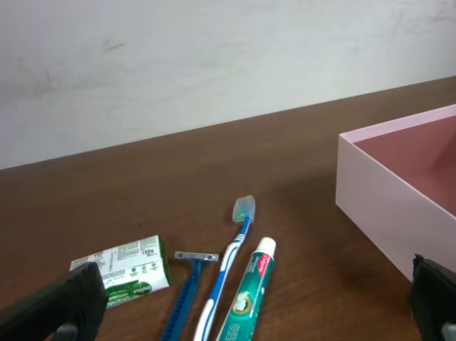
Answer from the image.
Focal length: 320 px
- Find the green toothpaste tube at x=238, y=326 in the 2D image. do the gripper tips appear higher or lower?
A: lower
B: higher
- B
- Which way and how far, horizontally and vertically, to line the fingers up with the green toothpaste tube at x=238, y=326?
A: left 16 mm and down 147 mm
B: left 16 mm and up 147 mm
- A
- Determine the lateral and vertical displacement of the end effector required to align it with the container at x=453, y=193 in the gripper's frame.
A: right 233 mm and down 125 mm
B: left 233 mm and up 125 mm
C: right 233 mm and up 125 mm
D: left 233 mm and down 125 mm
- A
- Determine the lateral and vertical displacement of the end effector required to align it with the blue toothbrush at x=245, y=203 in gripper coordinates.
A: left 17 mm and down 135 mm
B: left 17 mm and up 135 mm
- A
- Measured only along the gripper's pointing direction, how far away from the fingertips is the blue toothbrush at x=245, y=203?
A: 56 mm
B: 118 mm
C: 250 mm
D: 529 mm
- C
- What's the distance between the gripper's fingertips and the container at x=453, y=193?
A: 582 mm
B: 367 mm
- B
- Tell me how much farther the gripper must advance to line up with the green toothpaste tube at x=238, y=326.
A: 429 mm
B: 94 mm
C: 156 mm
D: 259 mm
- B
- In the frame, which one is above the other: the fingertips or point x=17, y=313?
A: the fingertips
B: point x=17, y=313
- A
